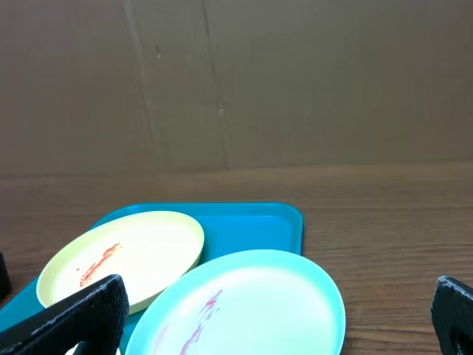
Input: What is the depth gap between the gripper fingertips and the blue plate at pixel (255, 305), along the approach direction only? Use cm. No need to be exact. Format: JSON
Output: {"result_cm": 16}
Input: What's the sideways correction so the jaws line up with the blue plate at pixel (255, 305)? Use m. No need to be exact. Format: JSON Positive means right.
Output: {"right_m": -0.02}
